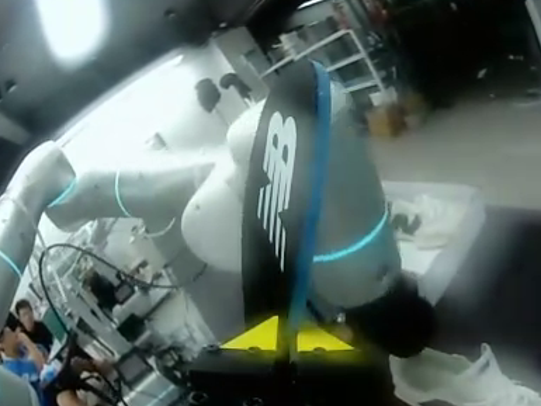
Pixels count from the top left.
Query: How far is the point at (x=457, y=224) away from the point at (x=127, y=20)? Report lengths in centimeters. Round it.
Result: 450 centimeters
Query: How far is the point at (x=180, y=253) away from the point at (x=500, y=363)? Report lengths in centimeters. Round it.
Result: 161 centimeters
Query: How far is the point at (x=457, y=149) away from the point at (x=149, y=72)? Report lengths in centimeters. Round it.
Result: 433 centimeters
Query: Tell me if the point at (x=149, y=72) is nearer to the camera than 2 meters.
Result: no
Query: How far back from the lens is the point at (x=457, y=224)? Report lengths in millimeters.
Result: 528 millimeters
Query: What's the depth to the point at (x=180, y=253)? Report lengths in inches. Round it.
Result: 65 inches
